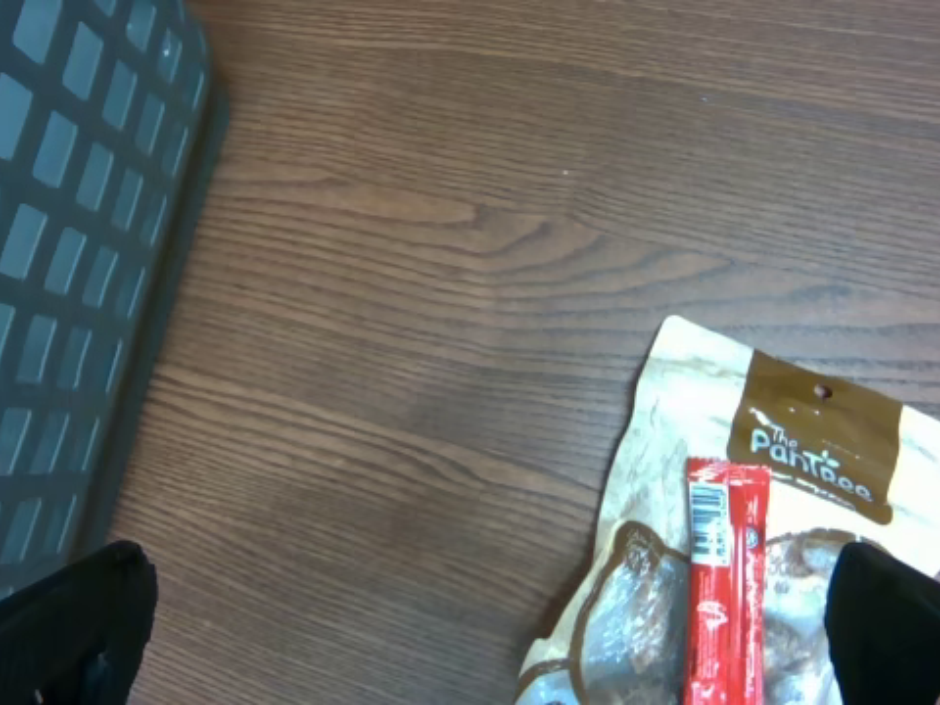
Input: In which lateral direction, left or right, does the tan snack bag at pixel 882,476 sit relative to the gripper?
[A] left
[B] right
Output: B
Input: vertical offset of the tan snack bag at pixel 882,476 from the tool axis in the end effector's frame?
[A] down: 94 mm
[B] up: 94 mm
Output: A
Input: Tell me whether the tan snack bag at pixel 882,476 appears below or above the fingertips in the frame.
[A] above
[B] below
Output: A
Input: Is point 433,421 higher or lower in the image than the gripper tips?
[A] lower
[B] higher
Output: B
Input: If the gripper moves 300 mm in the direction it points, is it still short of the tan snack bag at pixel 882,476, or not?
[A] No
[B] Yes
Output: A
